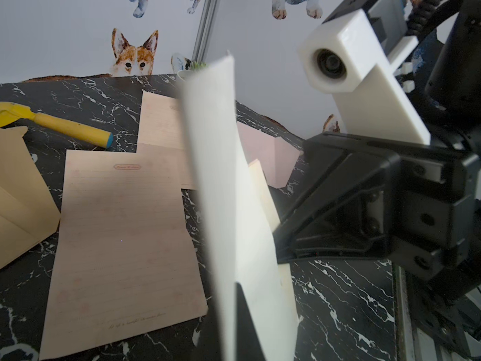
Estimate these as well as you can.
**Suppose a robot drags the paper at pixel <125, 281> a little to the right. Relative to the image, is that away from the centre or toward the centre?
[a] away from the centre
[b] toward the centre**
b

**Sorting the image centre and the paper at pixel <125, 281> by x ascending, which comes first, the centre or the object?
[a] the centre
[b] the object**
b

